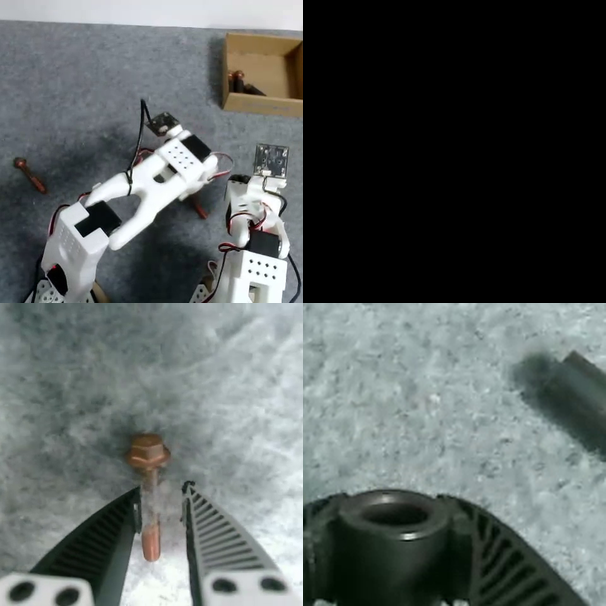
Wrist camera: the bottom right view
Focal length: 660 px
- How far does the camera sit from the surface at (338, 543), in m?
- 0.116 meters.
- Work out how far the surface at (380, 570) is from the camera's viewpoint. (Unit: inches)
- It's roughly 4.4 inches from the lens.
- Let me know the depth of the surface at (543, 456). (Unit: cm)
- About 18.8 centimeters.
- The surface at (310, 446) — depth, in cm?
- 18.2 centimeters from the camera.
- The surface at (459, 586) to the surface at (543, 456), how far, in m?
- roughly 0.078 meters
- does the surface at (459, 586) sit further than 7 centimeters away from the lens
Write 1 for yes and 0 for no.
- 1
